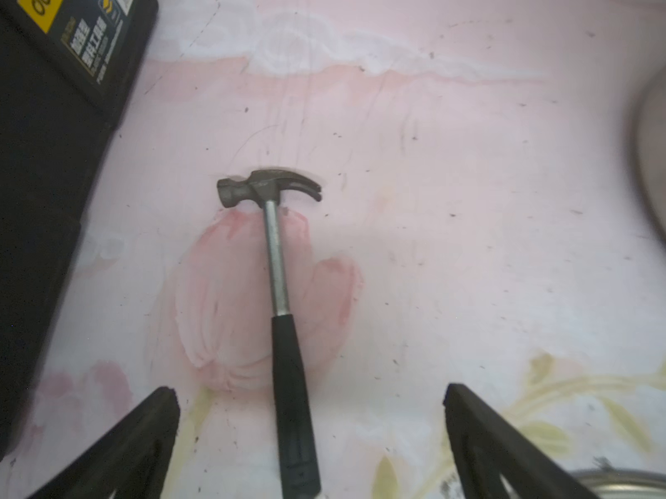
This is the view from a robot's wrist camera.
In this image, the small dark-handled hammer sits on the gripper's left.
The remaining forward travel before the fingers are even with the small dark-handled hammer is eleven centimetres.
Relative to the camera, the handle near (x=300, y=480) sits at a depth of thirteen centimetres.
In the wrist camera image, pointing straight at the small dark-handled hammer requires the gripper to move up.
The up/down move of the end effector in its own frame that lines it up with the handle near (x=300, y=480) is seven centimetres down.
